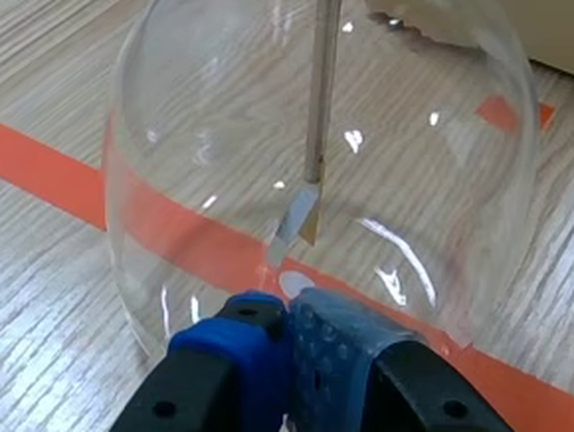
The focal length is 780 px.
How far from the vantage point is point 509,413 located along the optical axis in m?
0.193

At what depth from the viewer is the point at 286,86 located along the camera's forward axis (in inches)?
5.46

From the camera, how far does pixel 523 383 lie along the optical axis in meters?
0.199

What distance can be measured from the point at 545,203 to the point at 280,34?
0.142 meters

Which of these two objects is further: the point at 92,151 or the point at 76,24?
the point at 76,24

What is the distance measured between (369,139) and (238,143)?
2.4cm

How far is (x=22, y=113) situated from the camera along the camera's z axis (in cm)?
26.5

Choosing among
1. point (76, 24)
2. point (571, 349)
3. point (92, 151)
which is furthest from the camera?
point (76, 24)

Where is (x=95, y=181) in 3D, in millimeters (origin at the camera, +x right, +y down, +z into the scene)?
(-60, -11, 244)

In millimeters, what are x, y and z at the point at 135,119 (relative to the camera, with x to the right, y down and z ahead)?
(-30, -19, 153)

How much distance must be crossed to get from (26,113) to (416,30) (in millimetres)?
168

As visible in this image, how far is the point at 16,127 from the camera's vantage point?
26.0cm

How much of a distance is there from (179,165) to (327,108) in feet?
0.105

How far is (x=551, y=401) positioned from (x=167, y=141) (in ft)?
0.383

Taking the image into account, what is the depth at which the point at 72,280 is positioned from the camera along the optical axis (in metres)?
0.214

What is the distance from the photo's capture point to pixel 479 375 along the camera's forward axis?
20.0 centimetres

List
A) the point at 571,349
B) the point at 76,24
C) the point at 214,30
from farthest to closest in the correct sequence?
the point at 76,24, the point at 571,349, the point at 214,30

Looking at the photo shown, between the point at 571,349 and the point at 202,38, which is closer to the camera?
the point at 202,38

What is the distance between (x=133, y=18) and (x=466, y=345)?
0.612 ft

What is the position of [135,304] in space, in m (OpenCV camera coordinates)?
(-0.038, 0.022, 0.194)

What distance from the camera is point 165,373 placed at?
0.109m

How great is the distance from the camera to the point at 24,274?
0.702ft

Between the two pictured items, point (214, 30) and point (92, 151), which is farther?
point (92, 151)
